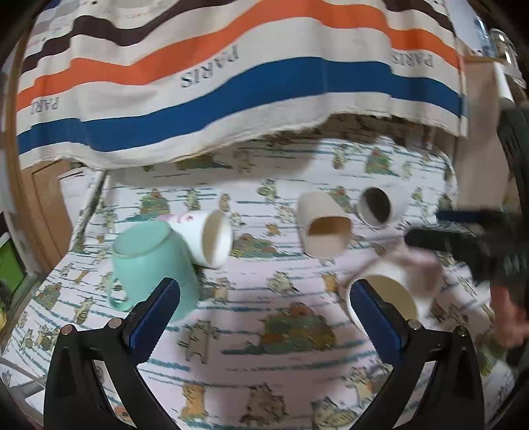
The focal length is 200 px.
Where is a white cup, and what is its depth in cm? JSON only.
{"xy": [215, 239], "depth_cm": 30.0}
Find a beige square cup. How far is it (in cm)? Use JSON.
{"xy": [324, 224], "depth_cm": 32.5}
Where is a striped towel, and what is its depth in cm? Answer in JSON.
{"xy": [160, 81], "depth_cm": 27.5}
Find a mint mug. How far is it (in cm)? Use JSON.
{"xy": [149, 253], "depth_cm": 15.8}
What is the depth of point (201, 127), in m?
0.283
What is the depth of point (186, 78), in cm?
27.7
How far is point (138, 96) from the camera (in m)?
0.269
